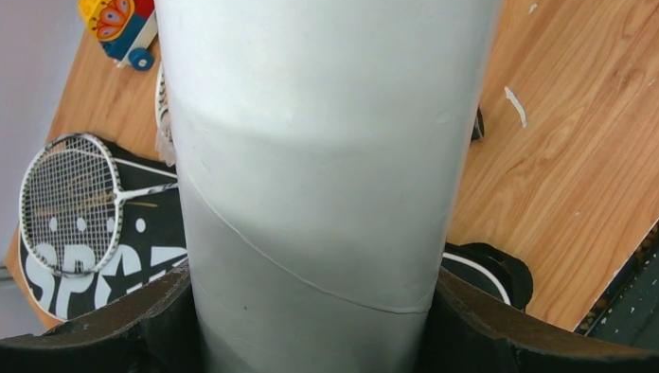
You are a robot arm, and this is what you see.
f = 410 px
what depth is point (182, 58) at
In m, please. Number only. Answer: 0.071
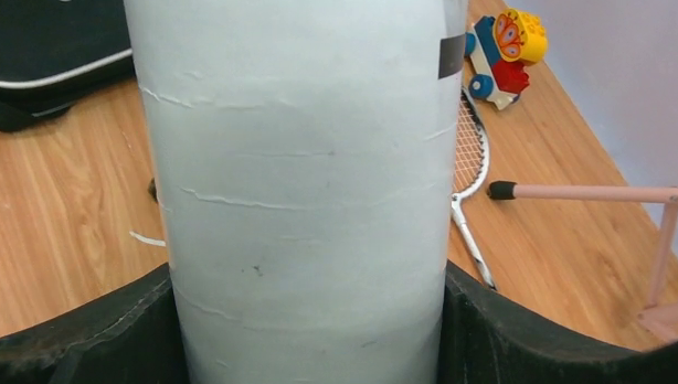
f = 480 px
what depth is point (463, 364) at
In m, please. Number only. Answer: 0.093
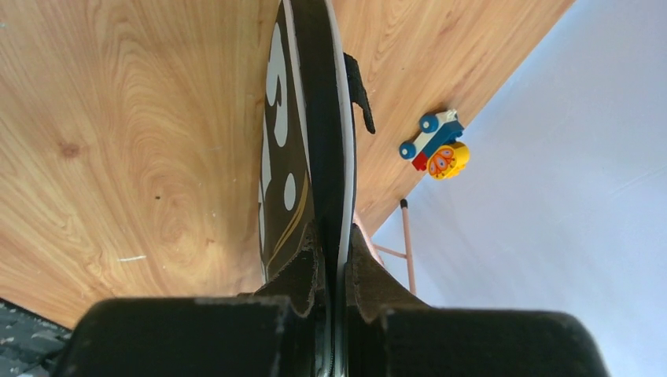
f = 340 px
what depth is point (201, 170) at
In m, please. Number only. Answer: 0.331
